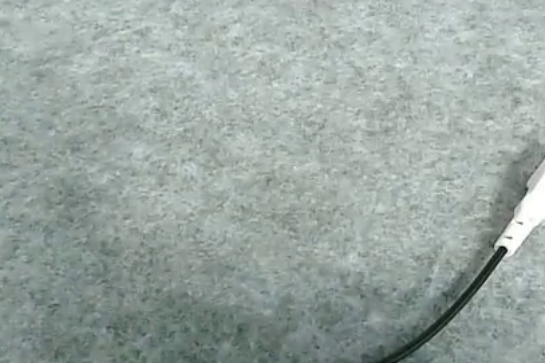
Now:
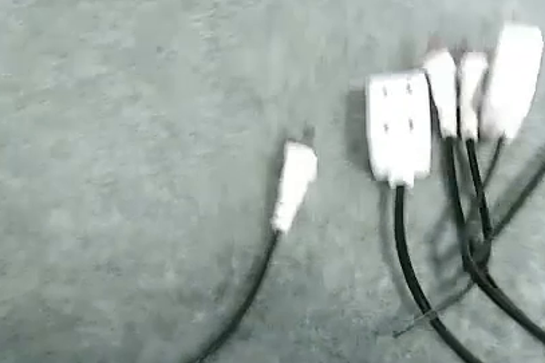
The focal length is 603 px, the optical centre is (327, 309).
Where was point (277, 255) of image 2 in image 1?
[490, 279]
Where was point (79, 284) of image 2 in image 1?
[244, 228]
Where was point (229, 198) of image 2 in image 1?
[448, 192]
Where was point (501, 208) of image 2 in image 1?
out of view
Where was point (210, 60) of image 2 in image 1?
[471, 28]
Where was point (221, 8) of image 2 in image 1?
out of view
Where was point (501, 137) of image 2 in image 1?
out of view
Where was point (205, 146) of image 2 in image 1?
[437, 122]
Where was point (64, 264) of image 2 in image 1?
[234, 199]
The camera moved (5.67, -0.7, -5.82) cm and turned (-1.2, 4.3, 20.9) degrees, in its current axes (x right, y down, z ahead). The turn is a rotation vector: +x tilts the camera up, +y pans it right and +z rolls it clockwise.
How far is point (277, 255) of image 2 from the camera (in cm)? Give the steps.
Match in image 1: (490, 279)
Lens distortion: small
Without the rotation = (490, 279) rotated by (1.2, -4.3, -20.9) degrees = (420, 220)
Disparity in x = 420 − 277 = 143 px
Pixels from centre = 420 − 327 = 93 px
Depth = (focal length × move right − pixels from centre × move ahead) / disparity = (603 × 5.67 − 93 × (-5.82)) / 143 = (3419.01 − (-541.26)) / 143 = 3960.27 / 143 = 27.7 cm
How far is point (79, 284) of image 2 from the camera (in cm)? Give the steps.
Match in image 1: (244, 228)
Lens distortion: small
Without the rotation = (244, 228) rotated by (1.2, -4.3, -20.9) degrees = (172, 258)
Disparity in x = 172 − 79 = 93 px
Pixels from centre = 172 − 327 = -155 px
Depth = (focal length × move right − pixels from centre × move ahead) / disparity = (603 × 5.67 − (-155) × (-5.82)) / 93 = (3419.01 − 902.1) / 93 = 2516.91 / 93 = 27.1 cm
